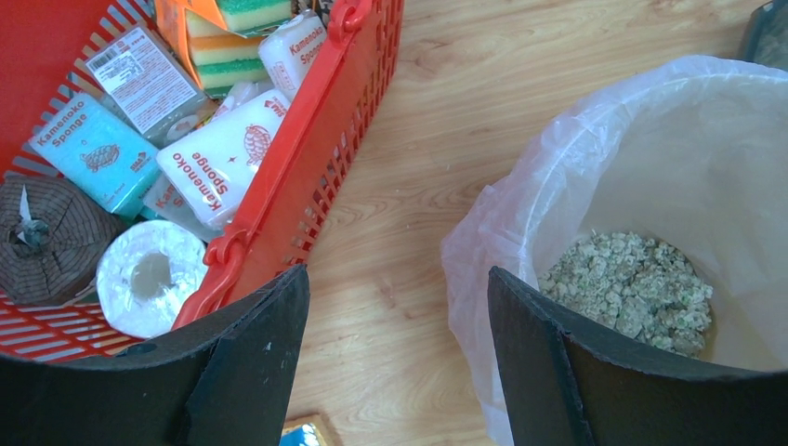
Question: To blur out the printed roll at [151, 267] for privacy, which half of the image should I blur, right or left?
A. right
B. left
Answer: B

Question: To lose sight of the red basket at [53, 32] as quickly as possible by panning, which way should the camera go, left or right?
A. right
B. left
Answer: A

Question: Would the printed roll mostly fit inside a crop of the image's left half?
A. no
B. yes
Answer: B

